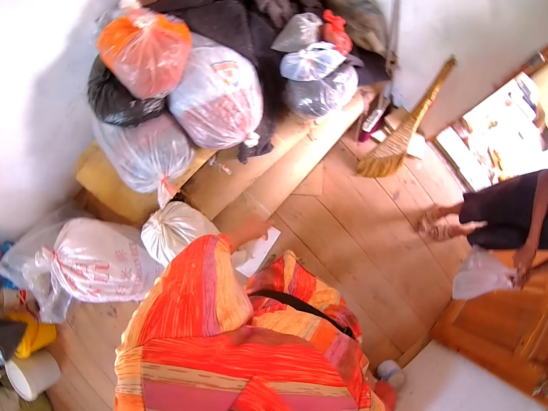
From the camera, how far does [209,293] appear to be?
213 mm

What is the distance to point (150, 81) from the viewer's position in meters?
0.602

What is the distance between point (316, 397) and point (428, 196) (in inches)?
58.64

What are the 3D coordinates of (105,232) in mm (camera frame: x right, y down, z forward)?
(-703, 108, 955)

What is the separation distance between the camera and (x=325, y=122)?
1200mm

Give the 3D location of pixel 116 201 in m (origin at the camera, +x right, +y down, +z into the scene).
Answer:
(-0.668, -0.020, 0.990)

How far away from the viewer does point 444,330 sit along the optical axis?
115.6 cm

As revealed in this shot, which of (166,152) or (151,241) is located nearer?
(166,152)

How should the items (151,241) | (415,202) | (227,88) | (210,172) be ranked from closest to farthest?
(227,88), (151,241), (210,172), (415,202)

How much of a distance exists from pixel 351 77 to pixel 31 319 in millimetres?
2314

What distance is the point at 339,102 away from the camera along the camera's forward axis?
94.6cm

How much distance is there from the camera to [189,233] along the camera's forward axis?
3.083 ft

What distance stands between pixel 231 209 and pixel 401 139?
0.908m

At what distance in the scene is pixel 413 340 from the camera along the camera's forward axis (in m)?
1.253

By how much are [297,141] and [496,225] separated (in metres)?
1.019

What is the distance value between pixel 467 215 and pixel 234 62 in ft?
3.821

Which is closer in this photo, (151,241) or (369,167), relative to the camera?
(151,241)

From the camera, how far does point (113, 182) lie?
0.972 meters

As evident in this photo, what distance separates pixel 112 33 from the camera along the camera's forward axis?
0.503m

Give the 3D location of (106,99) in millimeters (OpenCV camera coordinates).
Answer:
(-498, -329, 642)

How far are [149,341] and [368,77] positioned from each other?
1.303 metres

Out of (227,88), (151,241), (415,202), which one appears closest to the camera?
(227,88)
